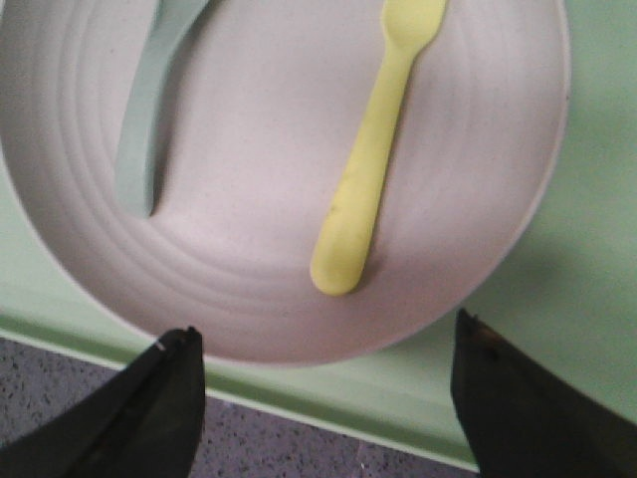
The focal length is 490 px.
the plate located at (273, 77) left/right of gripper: left
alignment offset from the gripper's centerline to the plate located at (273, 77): left by 2.3 cm, up by 5.7 cm
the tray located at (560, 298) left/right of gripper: right
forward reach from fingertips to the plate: 13.1 cm
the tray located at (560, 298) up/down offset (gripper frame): down by 3.3 cm
